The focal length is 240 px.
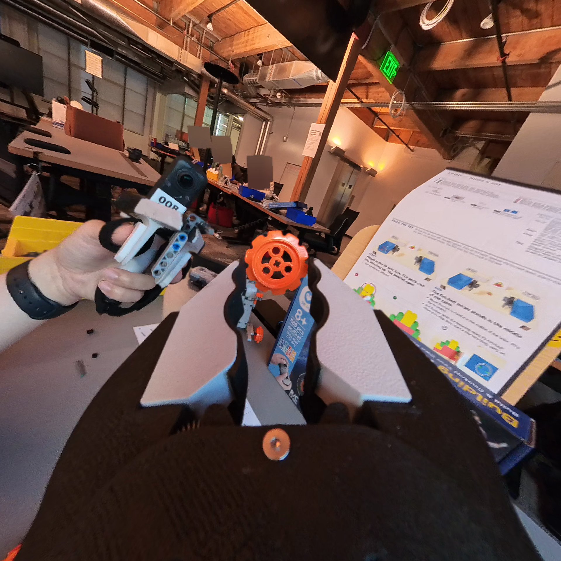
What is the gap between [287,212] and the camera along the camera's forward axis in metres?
2.587

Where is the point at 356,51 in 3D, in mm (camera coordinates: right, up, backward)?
(977, 2953, -3032)

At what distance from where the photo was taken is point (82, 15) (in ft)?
15.012

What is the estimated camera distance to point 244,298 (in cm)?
55.8

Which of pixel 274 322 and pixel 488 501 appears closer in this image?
pixel 488 501

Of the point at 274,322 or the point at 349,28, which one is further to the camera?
the point at 349,28

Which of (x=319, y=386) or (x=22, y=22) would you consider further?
(x=22, y=22)

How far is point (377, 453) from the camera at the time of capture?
0.049m

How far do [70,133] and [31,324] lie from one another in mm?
2811

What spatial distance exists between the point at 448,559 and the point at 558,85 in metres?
5.242

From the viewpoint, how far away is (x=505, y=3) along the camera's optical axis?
99.48 inches

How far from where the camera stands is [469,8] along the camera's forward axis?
2.707m

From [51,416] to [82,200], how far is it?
2060 mm

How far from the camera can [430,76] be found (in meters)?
4.040

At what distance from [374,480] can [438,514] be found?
1.1 centimetres

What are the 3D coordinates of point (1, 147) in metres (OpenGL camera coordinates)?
(-1.705, 0.809, -1.438)

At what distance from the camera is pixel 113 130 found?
2288 millimetres

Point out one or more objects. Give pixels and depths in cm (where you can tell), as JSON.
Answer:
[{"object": "grey holed plastic beam", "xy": [174, 258]}, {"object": "orange toothed plastic wheel", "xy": [276, 262], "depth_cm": 14.7}]
